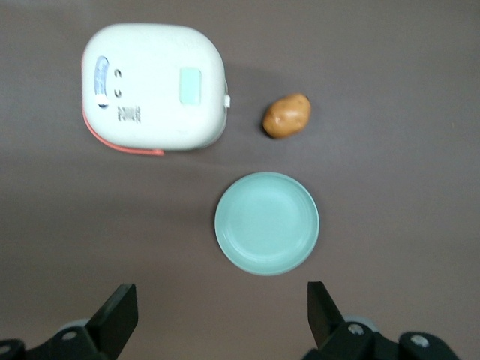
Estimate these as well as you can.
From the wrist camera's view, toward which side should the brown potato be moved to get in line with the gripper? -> Left.
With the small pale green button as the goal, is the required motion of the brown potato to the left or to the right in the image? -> Left.
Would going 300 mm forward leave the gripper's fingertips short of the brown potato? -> Yes.
